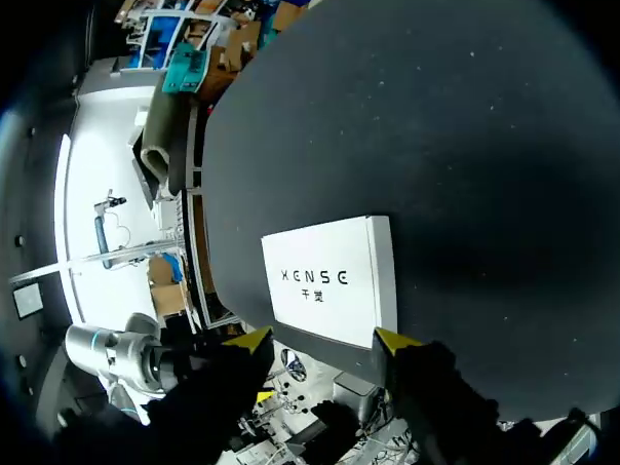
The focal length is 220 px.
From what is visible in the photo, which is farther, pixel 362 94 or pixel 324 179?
pixel 324 179

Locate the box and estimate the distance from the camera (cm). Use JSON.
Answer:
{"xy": [332, 277], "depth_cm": 24.3}

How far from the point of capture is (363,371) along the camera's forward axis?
0.868ft

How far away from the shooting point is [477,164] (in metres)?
0.146

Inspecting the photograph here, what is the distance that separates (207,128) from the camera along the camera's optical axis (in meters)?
0.675

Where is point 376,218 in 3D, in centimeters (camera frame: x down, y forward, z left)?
(-1.5, 20.8, -6.6)

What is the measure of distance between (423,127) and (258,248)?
1.217 feet

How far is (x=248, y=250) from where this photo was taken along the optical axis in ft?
1.553

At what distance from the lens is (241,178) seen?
47.3 centimetres

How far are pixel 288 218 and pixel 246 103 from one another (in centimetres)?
32.8

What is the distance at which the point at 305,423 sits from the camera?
5.754ft

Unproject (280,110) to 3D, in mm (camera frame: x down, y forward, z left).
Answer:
(-224, 346, 55)

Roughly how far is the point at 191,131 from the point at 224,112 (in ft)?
5.169

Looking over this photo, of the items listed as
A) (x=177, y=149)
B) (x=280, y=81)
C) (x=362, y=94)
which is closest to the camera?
(x=362, y=94)

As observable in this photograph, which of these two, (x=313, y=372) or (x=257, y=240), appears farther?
(x=313, y=372)

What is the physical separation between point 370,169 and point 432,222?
93 mm

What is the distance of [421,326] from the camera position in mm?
201

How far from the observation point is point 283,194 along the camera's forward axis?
359mm
